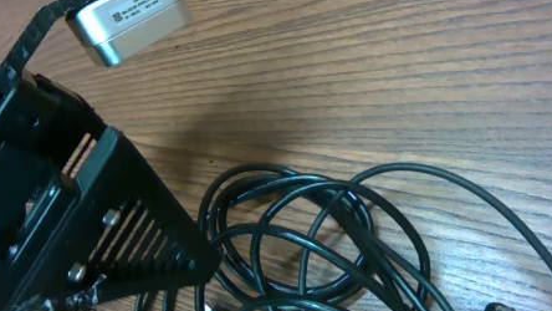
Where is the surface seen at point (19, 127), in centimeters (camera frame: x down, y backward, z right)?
(-0.9, -13.0, -8.2)

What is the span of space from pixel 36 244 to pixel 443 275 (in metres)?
0.17

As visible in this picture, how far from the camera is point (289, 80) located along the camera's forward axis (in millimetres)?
285

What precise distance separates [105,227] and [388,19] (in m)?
0.22

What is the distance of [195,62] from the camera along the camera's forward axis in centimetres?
33.4

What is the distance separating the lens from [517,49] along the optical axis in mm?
224

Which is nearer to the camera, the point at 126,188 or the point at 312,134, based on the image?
the point at 126,188

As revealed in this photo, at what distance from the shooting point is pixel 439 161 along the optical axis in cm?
21.9

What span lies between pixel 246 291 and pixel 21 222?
137 mm

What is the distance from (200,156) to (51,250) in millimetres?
173

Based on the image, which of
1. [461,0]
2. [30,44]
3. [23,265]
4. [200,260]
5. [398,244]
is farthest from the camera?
[461,0]

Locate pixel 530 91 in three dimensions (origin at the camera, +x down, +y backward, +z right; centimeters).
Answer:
(-3.4, -21.2, 13.5)

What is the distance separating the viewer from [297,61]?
28.9 centimetres

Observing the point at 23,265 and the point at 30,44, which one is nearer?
the point at 23,265

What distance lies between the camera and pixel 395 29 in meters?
0.26

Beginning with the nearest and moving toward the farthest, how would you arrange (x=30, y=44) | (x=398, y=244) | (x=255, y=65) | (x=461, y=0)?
(x=30, y=44) → (x=398, y=244) → (x=461, y=0) → (x=255, y=65)

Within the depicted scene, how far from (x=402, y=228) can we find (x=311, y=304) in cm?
6.9

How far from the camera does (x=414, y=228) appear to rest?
8.27 inches

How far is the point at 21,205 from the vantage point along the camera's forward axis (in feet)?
0.44

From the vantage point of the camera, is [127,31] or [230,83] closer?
[127,31]

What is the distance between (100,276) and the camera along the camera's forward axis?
143mm

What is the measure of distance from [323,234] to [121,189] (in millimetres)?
128

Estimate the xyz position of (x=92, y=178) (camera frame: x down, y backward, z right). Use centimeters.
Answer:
(0.7, -12.9, -5.8)
